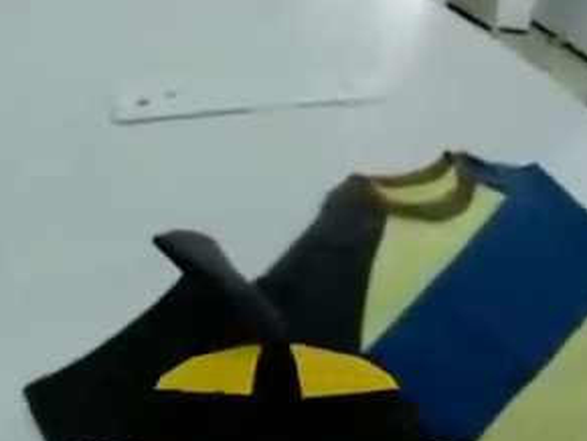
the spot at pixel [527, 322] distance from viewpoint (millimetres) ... 268
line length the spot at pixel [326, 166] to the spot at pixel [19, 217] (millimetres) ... 247
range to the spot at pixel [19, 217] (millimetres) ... 259
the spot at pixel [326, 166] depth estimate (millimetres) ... 361
